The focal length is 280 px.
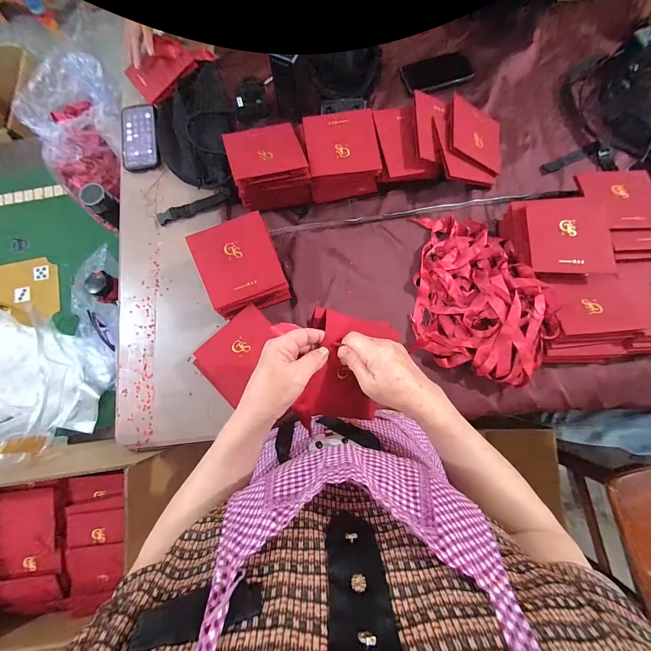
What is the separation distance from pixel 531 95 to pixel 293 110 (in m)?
0.559

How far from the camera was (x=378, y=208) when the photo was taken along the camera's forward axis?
0.619 metres

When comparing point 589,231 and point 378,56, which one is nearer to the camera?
point 589,231

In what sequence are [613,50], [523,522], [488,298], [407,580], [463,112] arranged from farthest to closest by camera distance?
[613,50] > [463,112] > [488,298] > [523,522] > [407,580]

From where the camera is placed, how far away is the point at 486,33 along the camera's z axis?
26.89 inches

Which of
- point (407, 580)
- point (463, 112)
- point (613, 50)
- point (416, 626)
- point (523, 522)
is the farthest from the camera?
point (613, 50)

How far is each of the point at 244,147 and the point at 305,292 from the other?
0.300 metres

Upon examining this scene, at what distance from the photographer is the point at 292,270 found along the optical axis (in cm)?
59.4

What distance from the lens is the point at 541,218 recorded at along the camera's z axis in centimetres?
52.2

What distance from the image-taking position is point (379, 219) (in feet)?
1.984

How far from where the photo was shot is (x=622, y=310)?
0.524 metres

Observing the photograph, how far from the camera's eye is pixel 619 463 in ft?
3.368

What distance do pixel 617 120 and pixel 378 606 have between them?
0.987 metres

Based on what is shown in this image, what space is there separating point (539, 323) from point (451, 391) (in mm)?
196

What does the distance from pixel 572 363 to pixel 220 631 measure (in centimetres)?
69.1

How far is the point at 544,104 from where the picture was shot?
0.663 metres

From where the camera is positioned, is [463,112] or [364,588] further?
[463,112]

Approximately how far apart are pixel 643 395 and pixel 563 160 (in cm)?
52.0

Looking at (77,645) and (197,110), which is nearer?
(77,645)

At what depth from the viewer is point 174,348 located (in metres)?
0.574

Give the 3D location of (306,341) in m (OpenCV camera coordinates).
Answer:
(-0.022, 0.019, 0.328)

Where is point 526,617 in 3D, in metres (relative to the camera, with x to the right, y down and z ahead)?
(0.120, 0.175, 0.169)

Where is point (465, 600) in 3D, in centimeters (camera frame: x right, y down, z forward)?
(8.8, 17.2, 17.7)
